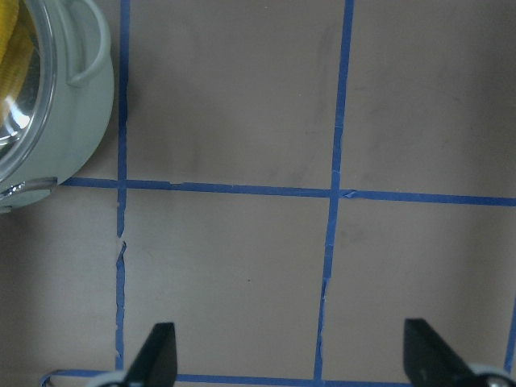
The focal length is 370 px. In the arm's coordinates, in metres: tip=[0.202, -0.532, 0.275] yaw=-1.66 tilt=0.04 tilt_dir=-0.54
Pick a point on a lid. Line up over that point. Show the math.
Lid: at (27, 52)
Where the gripper would land: (267, 228)
Error right in the picture ≈ -0.237 m
Error up in the picture ≈ 0.191 m
Picture right, in the arm's axes = (cos(yaw), sin(yaw)) = (cos(-1.66), sin(-1.66)) = (-0.089, -0.996)
Picture up, in the arm's axes = (-sin(yaw), cos(yaw)) = (0.996, -0.089)
Move = error right × picture right + error up × picture up = -0.237 × (-0.089, -0.996) + 0.191 × (0.996, -0.089) = (0.211, 0.219) m
Goal = tip + move = (0.202, -0.532) + (0.211, 0.219) = (0.413, -0.313) m
Distance to move = √(0.211² + 0.219²) = 0.304 m
Lined up already (within 0.02 m)? 0.304 ≥ 0.02, so no
